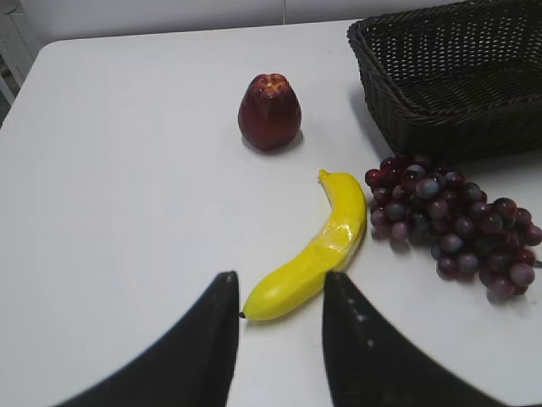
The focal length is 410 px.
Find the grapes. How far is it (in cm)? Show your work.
Pixel: (453, 220)
Endpoints: (433, 257), (473, 182)
Span in the image = sqrt((473 - 433)^2 + (257 - 182)^2) = 85 px
Real span ≈ 7.6 cm
Depth = focal length * real span / span in the image = 410 * 7.6 / 85 = 36.7 cm
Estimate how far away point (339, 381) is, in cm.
9.7
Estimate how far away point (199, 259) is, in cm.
40.1
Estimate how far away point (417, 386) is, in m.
0.07
